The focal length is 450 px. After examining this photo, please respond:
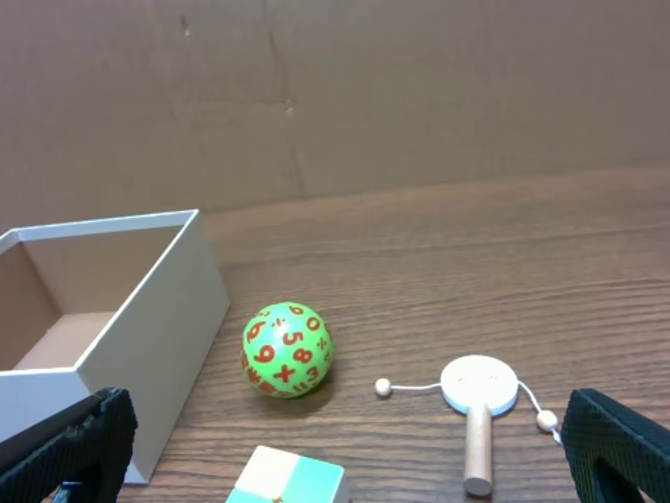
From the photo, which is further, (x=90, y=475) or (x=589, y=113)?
(x=589, y=113)

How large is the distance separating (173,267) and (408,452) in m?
0.207

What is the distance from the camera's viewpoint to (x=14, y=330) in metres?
0.404

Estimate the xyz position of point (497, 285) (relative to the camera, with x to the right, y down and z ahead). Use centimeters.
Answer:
(14.7, 3.1, 40.6)

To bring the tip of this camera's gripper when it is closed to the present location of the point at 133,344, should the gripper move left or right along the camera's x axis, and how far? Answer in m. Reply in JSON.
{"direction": "left", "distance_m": 0.125}

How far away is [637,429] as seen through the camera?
7.1 cm

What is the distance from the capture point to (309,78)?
54.9 cm

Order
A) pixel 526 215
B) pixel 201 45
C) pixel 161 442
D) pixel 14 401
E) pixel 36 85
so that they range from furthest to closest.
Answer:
pixel 36 85, pixel 201 45, pixel 526 215, pixel 161 442, pixel 14 401

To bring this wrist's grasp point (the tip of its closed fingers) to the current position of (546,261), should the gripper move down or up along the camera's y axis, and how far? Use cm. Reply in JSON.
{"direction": "up", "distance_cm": 2.5}

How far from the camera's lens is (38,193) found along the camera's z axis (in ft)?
2.148

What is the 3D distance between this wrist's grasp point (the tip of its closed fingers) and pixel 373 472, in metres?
0.203

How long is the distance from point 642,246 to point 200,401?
16.44 inches

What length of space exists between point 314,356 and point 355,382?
0.049 meters

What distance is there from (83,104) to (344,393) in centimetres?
50.8

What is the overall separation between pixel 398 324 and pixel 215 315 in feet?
0.532

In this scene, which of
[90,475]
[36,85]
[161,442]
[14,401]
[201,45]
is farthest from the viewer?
[36,85]

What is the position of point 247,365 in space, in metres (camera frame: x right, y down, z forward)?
(-0.059, 0.077, 0.308)

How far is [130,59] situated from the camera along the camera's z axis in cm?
54.8

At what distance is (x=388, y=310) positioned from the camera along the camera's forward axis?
0.400 m

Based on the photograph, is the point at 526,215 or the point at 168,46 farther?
the point at 168,46

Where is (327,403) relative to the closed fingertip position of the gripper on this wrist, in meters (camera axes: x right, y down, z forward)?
(-0.007, 0.073, 0.227)

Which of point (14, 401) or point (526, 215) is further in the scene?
point (526, 215)

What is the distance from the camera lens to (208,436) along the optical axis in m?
0.313

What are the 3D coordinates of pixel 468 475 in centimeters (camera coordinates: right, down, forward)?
(7.2, 12.1, 24.2)

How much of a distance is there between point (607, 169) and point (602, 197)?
8.5 cm

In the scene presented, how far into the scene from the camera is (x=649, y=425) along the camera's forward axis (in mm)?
73

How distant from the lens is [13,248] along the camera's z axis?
1.349 ft
